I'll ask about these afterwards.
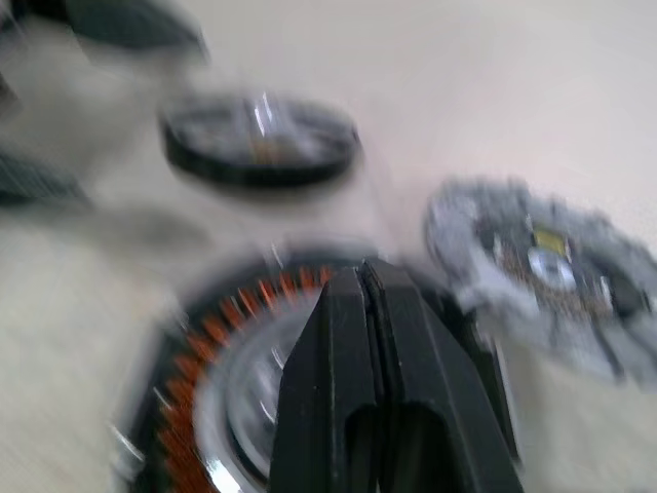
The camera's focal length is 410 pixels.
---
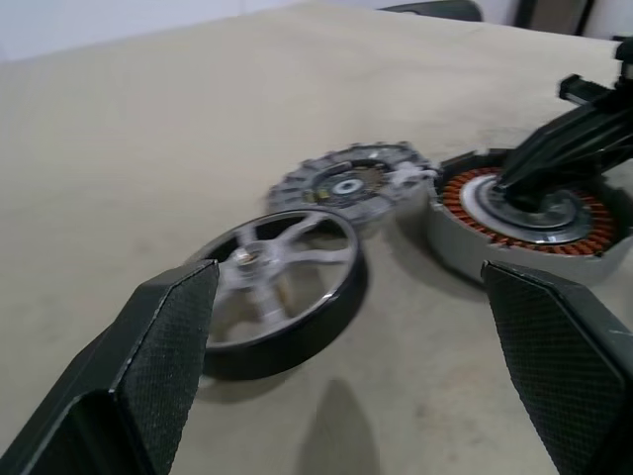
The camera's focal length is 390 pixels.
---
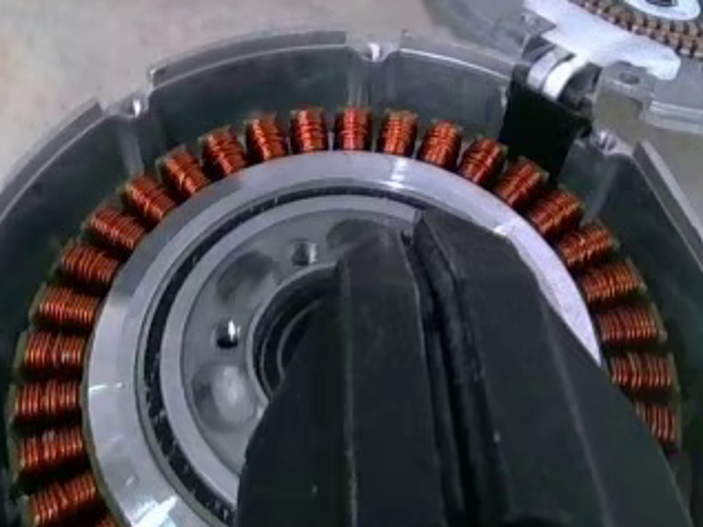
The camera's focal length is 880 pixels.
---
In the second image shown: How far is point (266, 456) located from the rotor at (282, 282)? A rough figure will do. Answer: approx. 6 cm
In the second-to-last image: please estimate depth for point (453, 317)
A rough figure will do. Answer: approx. 16 cm
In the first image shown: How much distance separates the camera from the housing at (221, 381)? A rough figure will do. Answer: approx. 11 cm
